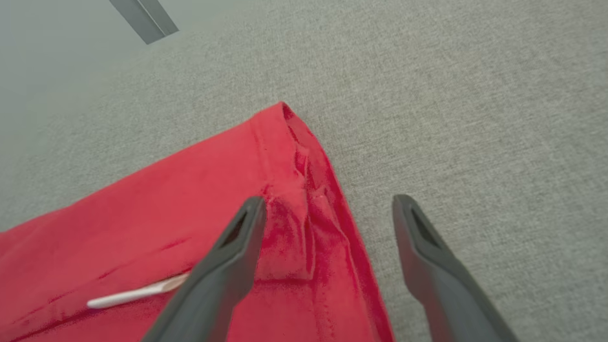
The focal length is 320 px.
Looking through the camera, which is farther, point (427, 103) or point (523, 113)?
point (427, 103)

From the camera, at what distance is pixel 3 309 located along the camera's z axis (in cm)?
14.8

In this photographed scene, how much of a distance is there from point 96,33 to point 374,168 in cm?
70.3

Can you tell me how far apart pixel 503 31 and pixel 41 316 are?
10.75 inches

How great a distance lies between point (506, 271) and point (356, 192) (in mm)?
65

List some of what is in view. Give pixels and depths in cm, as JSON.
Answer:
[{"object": "garment", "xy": [96, 238], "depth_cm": 15.5}, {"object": "small white tag", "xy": [136, 293], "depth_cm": 13.1}]

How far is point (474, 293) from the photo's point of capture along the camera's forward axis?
66mm

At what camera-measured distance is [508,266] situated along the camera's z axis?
4.28 inches

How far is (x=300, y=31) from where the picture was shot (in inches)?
9.34

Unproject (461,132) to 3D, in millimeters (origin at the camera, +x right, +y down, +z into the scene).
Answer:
(72, -17, 144)

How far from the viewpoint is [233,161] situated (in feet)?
0.506

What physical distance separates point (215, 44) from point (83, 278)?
20.5cm

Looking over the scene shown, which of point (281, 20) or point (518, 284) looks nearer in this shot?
point (518, 284)

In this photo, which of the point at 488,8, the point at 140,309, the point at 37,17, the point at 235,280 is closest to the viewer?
the point at 235,280

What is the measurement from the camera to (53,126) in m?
0.286

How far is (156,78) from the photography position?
269 millimetres

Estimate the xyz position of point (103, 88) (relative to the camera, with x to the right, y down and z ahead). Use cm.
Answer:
(-18.4, -7.5, 29.6)

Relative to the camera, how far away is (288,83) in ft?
0.672
